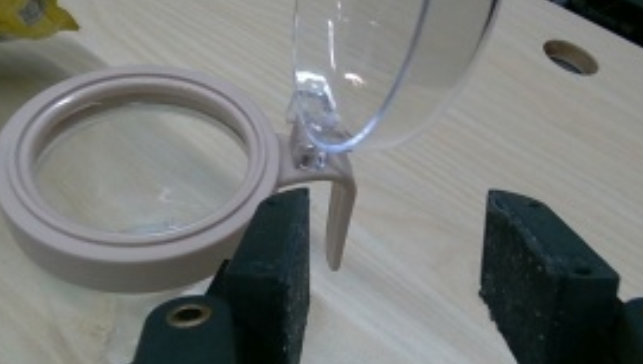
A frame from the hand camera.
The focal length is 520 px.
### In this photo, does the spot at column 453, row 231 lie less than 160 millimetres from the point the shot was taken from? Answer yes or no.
no

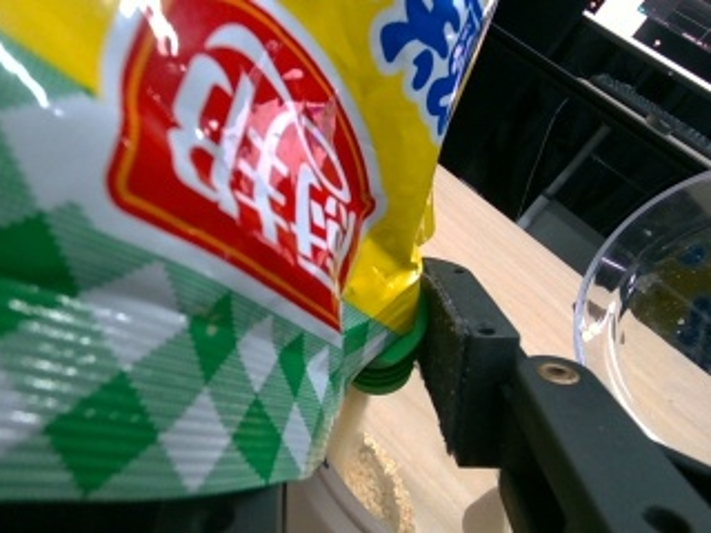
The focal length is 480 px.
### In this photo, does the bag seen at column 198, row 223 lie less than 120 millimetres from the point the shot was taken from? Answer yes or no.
yes

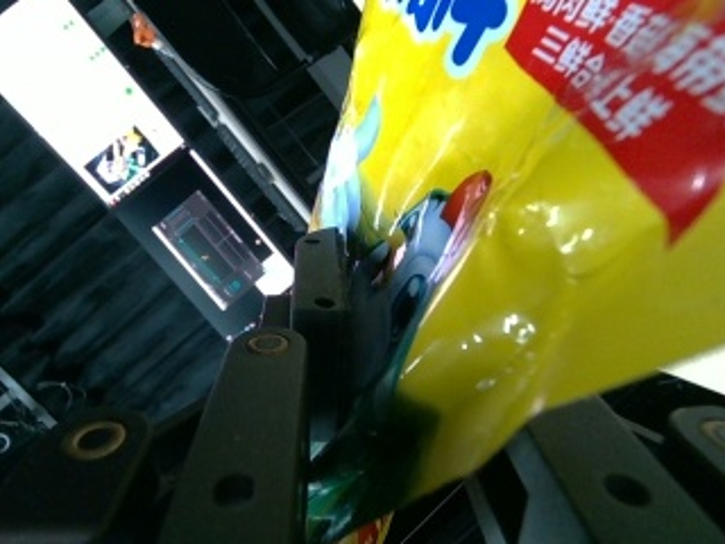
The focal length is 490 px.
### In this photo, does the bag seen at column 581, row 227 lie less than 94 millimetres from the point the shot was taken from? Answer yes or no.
yes

